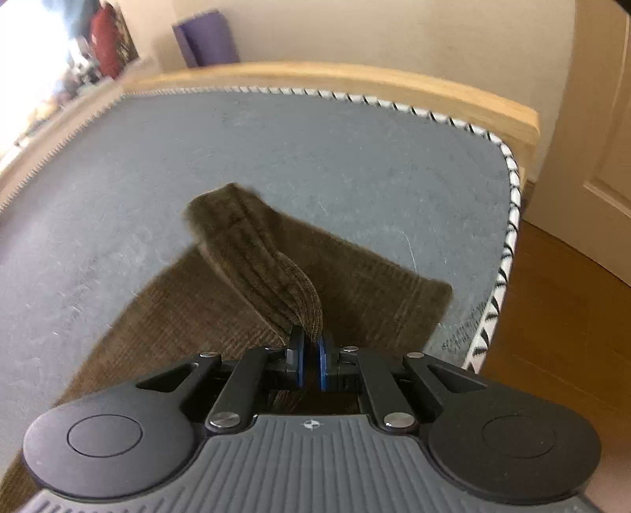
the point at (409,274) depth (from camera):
234 millimeters
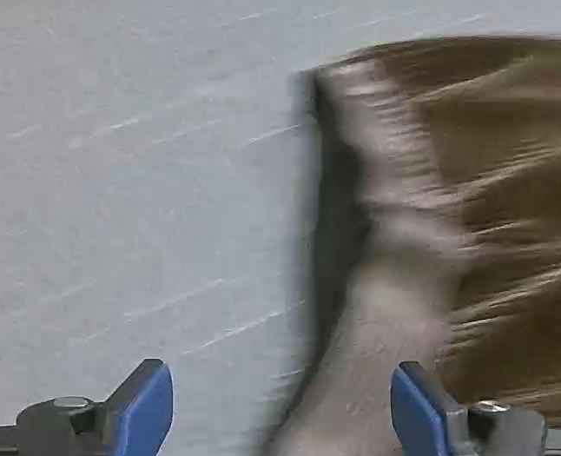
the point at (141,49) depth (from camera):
450 millimeters
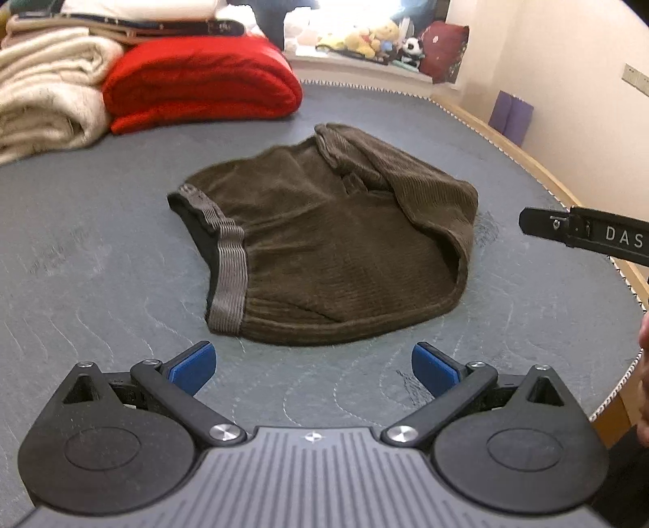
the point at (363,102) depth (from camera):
1085 millimeters
